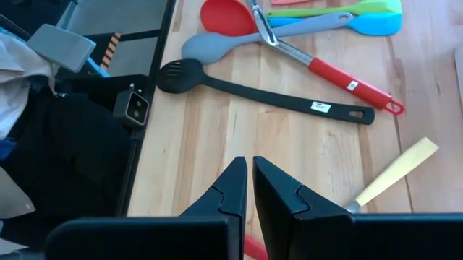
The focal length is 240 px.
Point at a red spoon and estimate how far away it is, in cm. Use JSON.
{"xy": [227, 19], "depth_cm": 38.8}
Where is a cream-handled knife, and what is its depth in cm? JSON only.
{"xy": [410, 159], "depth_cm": 26.8}
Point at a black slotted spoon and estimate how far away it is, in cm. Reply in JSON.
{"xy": [182, 75], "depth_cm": 38.3}
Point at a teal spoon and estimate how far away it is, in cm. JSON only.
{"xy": [375, 24], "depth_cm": 34.8}
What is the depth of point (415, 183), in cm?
26.5
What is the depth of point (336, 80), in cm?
32.2
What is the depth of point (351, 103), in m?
0.316
